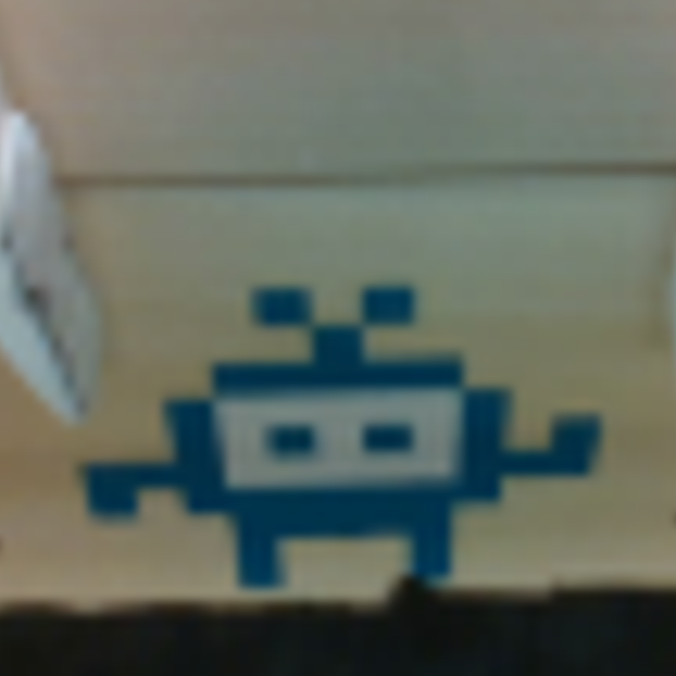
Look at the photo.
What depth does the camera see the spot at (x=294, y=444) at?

8.9 inches

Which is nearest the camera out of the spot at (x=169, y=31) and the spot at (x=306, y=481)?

The spot at (x=169, y=31)

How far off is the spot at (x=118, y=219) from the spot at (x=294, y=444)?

2.2 inches

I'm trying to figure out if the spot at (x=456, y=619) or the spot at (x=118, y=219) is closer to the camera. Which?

The spot at (x=456, y=619)

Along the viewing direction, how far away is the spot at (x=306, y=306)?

8.0 inches

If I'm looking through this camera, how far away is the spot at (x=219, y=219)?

7.5 inches

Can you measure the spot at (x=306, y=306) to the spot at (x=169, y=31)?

2.0 inches

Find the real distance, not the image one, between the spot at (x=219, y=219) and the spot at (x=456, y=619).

2.7 inches

